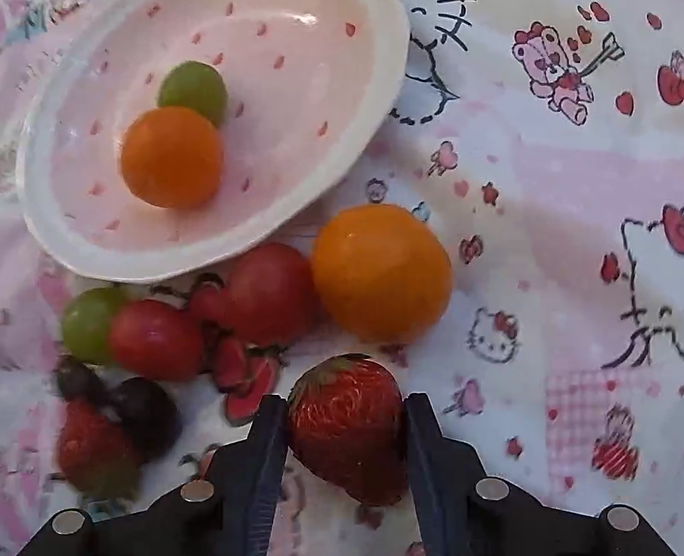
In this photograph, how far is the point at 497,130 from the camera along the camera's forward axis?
148 millimetres

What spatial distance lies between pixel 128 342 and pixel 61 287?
0.064 meters

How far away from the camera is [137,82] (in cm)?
21.0

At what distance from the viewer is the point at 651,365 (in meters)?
0.108

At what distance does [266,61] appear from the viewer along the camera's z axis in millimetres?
195

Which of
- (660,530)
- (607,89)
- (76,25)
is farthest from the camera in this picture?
(76,25)

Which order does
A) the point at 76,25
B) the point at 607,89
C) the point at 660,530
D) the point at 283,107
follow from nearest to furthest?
the point at 660,530 < the point at 607,89 < the point at 283,107 < the point at 76,25

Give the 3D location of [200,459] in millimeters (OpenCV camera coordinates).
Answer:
(-48, 61, 135)

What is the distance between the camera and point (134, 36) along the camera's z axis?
0.689ft

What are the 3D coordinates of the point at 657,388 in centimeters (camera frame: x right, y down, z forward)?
(9.5, 3.2, 10.6)

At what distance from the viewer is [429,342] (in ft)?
0.461

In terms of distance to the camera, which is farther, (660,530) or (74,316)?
(74,316)

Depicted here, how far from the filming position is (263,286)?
13.8 centimetres

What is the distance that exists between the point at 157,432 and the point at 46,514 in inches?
2.72

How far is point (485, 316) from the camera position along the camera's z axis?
13.7 cm

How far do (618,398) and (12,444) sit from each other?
23.8 centimetres

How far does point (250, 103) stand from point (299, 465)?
0.154 m

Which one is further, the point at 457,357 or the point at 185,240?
the point at 185,240

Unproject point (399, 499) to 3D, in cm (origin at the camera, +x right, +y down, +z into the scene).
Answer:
(1.7, 6.5, 11.9)

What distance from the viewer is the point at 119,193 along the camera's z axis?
189 millimetres

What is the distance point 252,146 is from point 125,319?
0.090m

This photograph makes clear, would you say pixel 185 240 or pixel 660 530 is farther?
pixel 185 240

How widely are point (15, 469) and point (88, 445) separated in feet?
0.215
